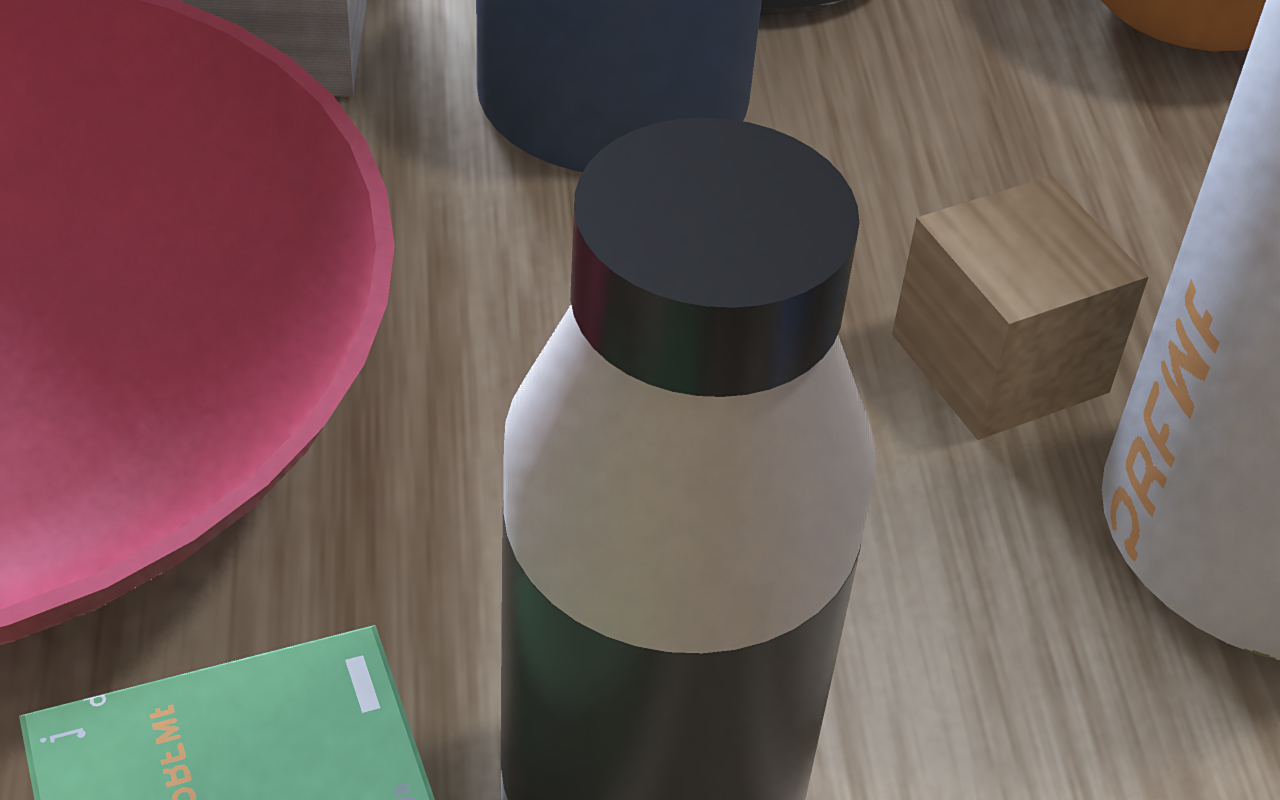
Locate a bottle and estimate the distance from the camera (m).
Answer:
[685,478], 0.210 m

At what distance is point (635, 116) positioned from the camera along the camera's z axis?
0.381 m

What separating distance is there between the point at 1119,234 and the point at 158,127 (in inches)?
7.38

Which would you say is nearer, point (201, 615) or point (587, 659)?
point (587, 659)

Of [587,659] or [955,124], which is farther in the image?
[955,124]

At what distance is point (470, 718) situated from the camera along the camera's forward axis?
30.2cm

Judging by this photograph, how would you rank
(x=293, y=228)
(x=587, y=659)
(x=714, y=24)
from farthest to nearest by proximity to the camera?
1. (x=714, y=24)
2. (x=293, y=228)
3. (x=587, y=659)

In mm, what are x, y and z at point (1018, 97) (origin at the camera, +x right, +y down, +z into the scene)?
(81, -65, 417)

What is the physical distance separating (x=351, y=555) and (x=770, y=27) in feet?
0.557

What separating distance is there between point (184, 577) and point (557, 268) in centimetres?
9.7

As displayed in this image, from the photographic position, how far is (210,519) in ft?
0.915

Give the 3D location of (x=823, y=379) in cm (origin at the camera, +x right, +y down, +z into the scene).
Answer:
(2.0, -0.2, 21.4)

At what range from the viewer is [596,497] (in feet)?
0.705

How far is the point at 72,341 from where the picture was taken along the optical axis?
347 mm

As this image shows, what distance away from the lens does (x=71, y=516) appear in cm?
32.0

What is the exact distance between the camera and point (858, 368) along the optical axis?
35.9 cm

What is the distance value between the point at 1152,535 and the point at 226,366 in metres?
0.159

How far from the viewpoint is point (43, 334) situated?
0.347 meters
